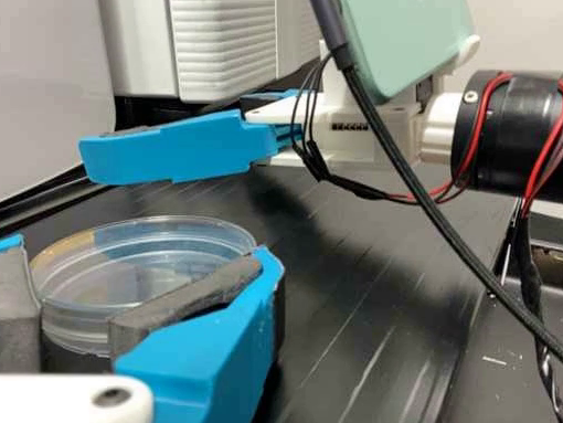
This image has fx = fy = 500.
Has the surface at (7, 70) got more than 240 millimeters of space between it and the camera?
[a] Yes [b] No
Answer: [a]
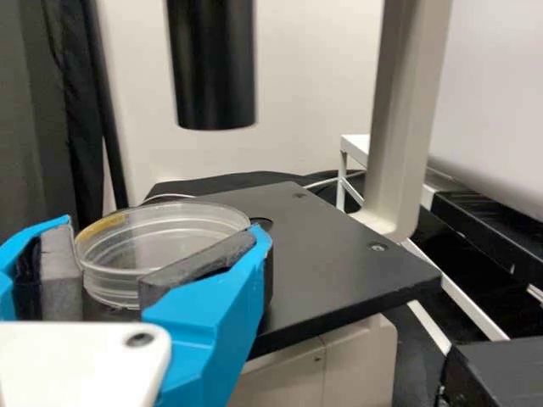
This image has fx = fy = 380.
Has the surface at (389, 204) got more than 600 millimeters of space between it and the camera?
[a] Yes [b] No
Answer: [b]
